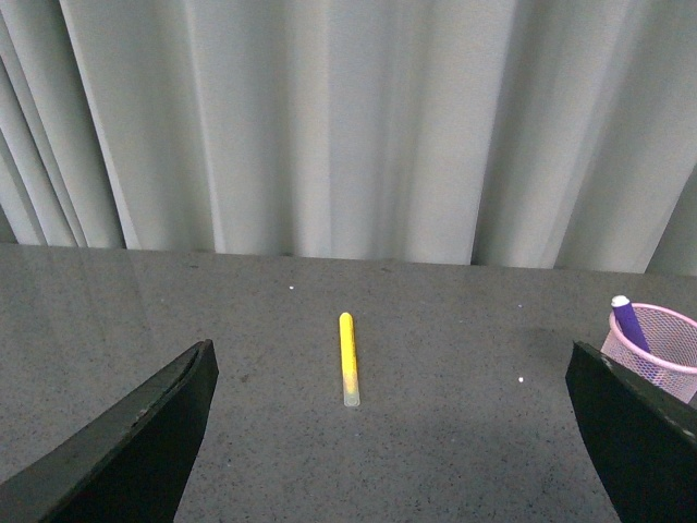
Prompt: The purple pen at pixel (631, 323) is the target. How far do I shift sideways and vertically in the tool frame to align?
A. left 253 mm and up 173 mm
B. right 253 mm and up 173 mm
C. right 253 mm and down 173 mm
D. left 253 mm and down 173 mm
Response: C

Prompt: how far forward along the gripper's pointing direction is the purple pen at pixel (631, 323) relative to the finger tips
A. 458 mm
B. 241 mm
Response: B

